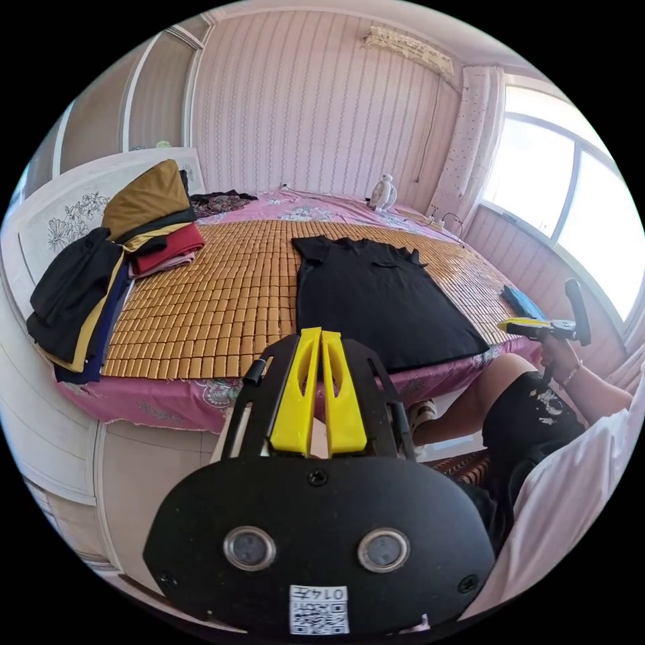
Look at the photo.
(1) From this vantage point, how far off is pixel (281, 439)?
Solution: Somewhere near 0.061 meters.
(2) Quick one: pixel (342, 197) nearer the lens than pixel (368, 305)? Yes or no?
Solution: no
(3) From where this photo was taken, how far away is pixel (181, 435)?
Solution: 0.711 meters or so.
(4) Check whether pixel (336, 176) lies at a greater depth than pixel (405, 280). Yes or no?
Solution: yes
(5) Where along the depth axis is pixel (384, 270), counting from the camera?
Solution: About 0.708 meters.
